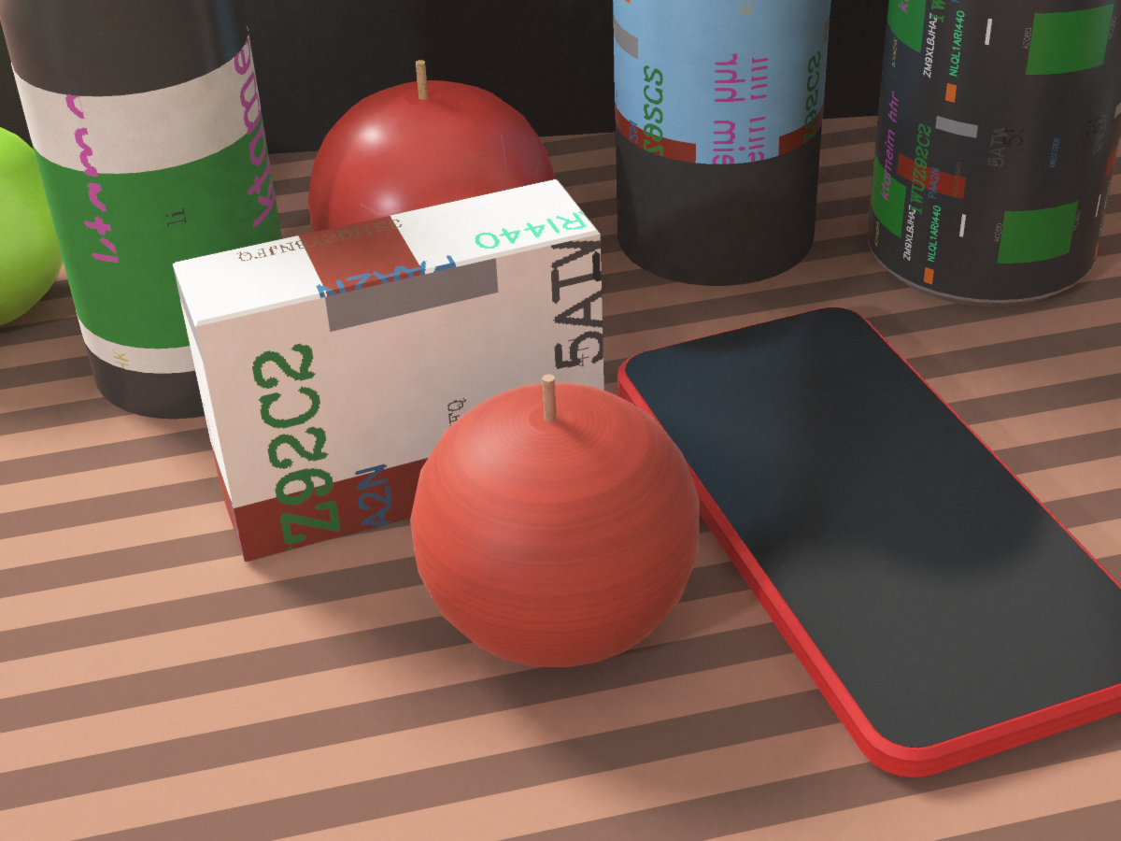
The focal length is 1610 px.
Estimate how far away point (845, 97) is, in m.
0.547
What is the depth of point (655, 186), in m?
0.458
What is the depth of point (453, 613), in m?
0.331
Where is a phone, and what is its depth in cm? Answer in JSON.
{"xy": [886, 540], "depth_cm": 36.8}
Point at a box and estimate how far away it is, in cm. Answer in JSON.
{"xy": [380, 350], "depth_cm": 36.1}
